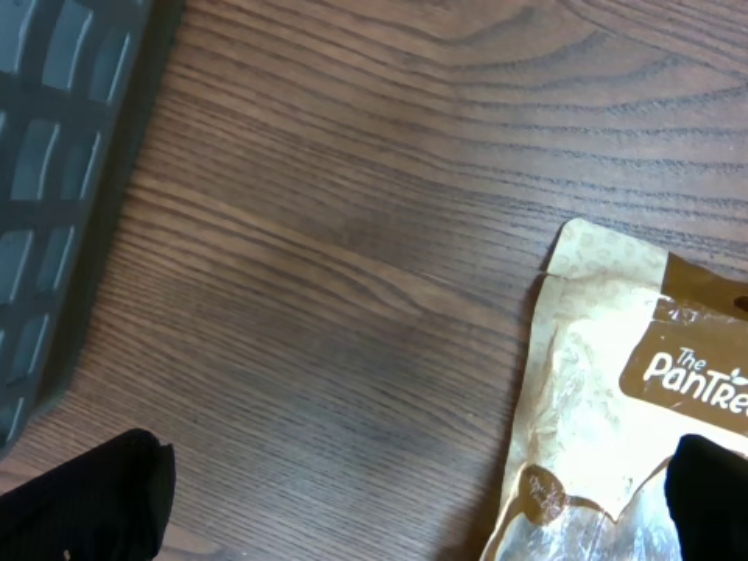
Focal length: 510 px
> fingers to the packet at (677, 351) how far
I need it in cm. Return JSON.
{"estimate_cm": 15.1}
